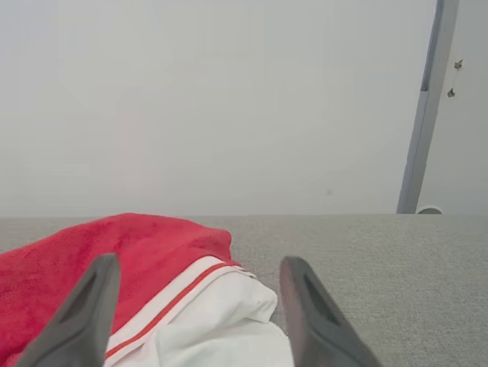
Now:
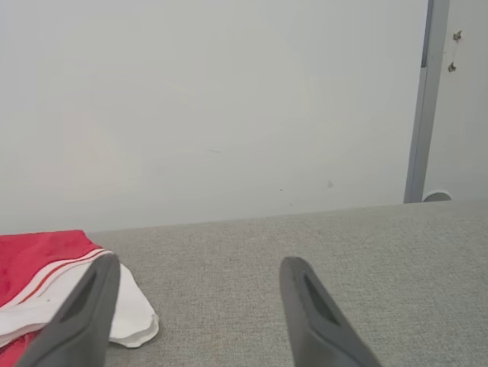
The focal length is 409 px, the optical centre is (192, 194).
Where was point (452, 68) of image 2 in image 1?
[451, 93]
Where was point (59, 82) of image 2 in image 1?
[92, 80]
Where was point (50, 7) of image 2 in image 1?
[90, 12]
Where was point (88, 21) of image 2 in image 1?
[123, 27]
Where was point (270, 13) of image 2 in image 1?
[287, 32]
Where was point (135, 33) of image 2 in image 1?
[163, 41]
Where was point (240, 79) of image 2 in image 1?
[254, 90]
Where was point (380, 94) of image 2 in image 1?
[381, 113]
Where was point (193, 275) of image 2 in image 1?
hidden
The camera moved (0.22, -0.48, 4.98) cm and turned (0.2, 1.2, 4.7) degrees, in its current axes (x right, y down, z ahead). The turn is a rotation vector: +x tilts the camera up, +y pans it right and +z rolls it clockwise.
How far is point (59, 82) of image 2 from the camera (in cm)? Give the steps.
Same point in image 1: (92, 80)
Lens distortion: small
Corrected for the turn = (92, 80) rotated by (-0.2, -1.2, -4.7) degrees = (74, 90)
Shift in x = 74 - 59 = 15 px
Pixels from centre = 74 - 192 = -118 px
Depth = (focal length · move right - pixels from centre · move ahead) / shift = (409 · 0.22 - (-118) · 4.98) / 15 = (89.98 - (-587.64)) / 15 = 677.62 / 15 = 45.2 cm
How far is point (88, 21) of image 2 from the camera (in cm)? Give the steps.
Same point in image 1: (123, 27)
Lens distortion: small
Corrected for the turn = (123, 27) rotated by (-0.2, -1.2, -4.7) degrees = (101, 35)
Shift in y = 35 - 21 = 14 px
Pixels from centre = 35 - 194 = -159 px
Depth = (focal length · move down - pixels from centre · move ahead) / shift = (409 · (-0.48) - (-159) · 4.98) / 14 = (-196.32 - (-791.82)) / 14 = 595.5 / 14 = 42.5 cm
